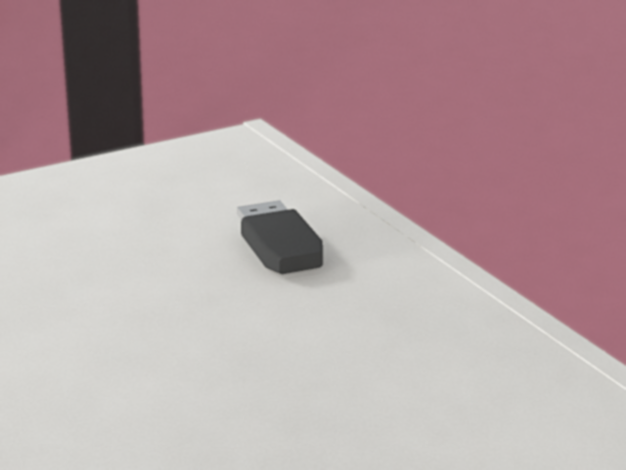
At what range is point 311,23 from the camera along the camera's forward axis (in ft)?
13.407

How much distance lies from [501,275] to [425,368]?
2.336m

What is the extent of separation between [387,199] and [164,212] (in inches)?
100.69

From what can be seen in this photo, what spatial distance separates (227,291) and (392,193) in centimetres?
262.8

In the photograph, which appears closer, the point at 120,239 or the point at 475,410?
the point at 475,410

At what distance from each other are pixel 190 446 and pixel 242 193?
5.16 inches

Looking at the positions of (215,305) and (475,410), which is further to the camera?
(215,305)

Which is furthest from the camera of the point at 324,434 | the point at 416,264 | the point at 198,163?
the point at 198,163

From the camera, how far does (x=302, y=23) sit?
4084mm

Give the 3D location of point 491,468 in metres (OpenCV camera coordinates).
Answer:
(0.040, 0.052, 0.273)

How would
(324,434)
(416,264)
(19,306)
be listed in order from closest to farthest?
(324,434) < (19,306) < (416,264)

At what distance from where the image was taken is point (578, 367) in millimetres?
309

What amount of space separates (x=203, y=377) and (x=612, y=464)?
9.9 centimetres

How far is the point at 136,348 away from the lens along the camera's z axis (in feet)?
1.023

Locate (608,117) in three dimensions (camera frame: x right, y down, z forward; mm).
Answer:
(826, -326, 3417)

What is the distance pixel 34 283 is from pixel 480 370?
4.93 inches

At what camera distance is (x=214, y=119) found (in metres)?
3.332

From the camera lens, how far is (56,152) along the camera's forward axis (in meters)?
3.117

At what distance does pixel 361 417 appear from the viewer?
11.34 inches

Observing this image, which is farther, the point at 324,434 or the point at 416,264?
the point at 416,264

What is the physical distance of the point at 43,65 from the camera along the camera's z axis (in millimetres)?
3675

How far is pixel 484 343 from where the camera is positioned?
0.318m

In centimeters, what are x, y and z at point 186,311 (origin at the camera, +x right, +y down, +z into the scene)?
(-3.4, 2.1, 32.8)
